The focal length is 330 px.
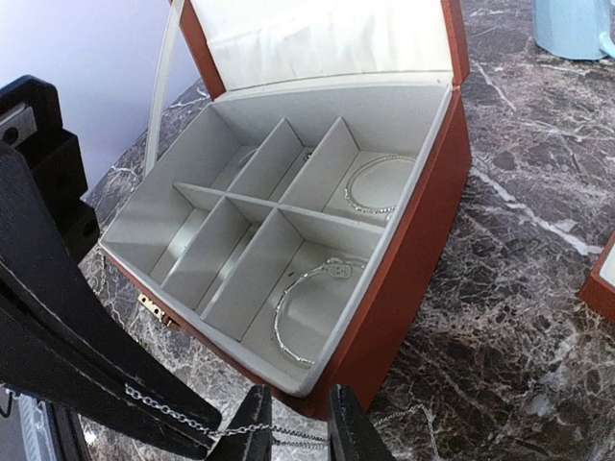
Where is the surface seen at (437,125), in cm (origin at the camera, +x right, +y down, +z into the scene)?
(6.6, -5.0, 14.1)

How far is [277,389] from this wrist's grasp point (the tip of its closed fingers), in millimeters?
15

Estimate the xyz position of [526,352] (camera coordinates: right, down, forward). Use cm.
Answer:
(10.4, 5.6, 11.9)

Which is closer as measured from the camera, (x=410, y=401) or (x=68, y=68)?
(x=410, y=401)

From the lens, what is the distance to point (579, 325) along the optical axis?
0.111 m

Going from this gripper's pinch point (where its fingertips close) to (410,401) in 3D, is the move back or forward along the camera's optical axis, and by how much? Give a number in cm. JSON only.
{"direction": "forward", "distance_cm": 4.0}

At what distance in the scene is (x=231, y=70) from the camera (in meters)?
0.275

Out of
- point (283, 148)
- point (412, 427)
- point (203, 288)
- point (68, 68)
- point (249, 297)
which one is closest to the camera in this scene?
point (412, 427)

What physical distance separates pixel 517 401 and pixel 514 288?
0.056 m

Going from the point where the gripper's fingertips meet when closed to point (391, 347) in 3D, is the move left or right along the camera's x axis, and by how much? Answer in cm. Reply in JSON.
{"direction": "right", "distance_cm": 4.2}

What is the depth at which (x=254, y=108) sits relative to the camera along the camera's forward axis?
0.855 feet

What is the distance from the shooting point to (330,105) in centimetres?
21.6

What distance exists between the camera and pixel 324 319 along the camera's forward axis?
0.586ft

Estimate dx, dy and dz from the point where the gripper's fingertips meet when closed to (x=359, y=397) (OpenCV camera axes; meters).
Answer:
(0.026, 0.019, 0.034)

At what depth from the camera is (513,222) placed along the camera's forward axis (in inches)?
6.18

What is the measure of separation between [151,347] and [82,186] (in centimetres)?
17.4

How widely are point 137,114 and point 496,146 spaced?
645mm

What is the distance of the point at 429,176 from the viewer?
0.132 metres

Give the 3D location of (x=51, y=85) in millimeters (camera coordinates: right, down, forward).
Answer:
(-75, -44, 73)

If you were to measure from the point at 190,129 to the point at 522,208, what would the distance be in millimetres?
268

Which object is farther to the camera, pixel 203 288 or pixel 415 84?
pixel 203 288

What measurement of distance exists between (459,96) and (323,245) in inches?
4.77

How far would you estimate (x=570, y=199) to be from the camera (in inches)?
5.68

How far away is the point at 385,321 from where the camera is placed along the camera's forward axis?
127 mm

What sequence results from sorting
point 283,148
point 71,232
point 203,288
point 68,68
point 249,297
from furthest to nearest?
point 68,68 → point 283,148 → point 203,288 → point 249,297 → point 71,232

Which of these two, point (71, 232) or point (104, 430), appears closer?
point (71, 232)

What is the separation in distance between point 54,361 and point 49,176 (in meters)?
0.067
